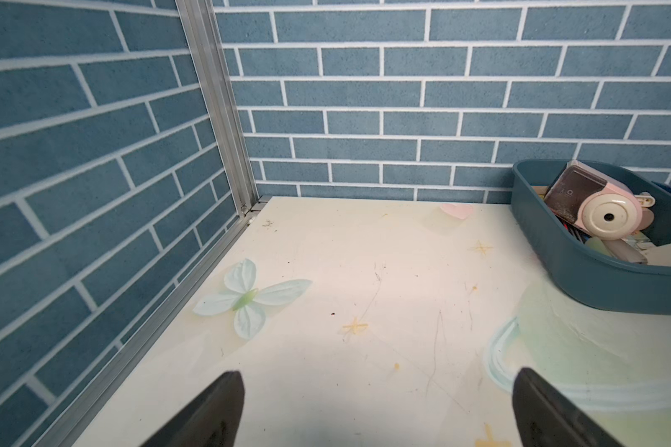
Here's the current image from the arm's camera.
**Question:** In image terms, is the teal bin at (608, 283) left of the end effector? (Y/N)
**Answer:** N

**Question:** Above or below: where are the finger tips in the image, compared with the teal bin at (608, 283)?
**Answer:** below

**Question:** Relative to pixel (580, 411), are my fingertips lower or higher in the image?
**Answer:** higher

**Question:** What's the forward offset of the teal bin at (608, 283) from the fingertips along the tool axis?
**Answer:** 138 millimetres

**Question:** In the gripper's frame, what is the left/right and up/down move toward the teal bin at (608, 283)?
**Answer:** 209 millimetres right, 80 millimetres down

